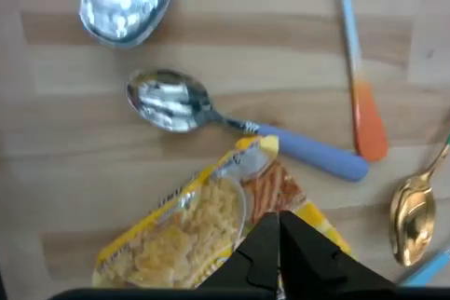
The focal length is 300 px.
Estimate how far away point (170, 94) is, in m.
0.18
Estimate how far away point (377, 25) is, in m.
0.20
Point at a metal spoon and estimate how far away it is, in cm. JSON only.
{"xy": [169, 98], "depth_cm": 18.1}
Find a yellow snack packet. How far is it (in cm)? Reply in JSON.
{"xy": [179, 243], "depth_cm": 17.3}
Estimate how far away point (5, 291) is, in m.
0.21
